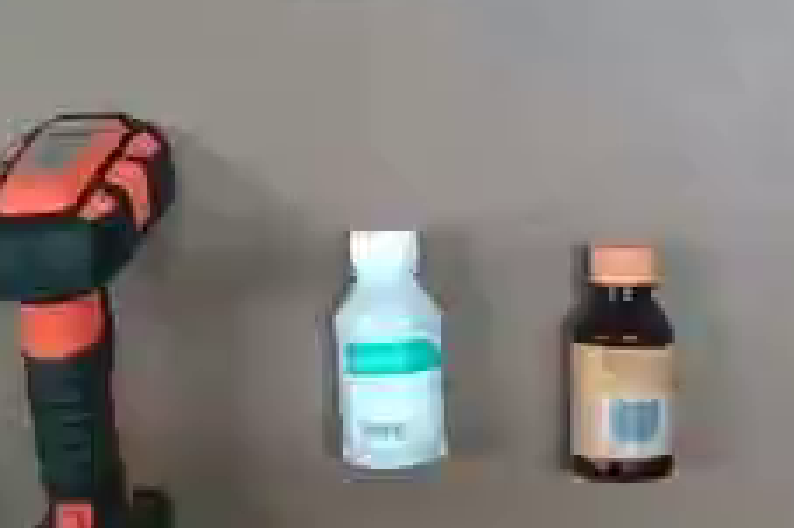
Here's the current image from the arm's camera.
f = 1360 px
The z-distance from the camera to the white medicine bottle at pixel column 390, row 351 is fifty-six centimetres.
The z-distance from the camera to the brown medicine bottle at pixel column 620, row 365 is fifty-six centimetres.
The breadth of the brown medicine bottle at pixel column 620, row 365 is about five centimetres.
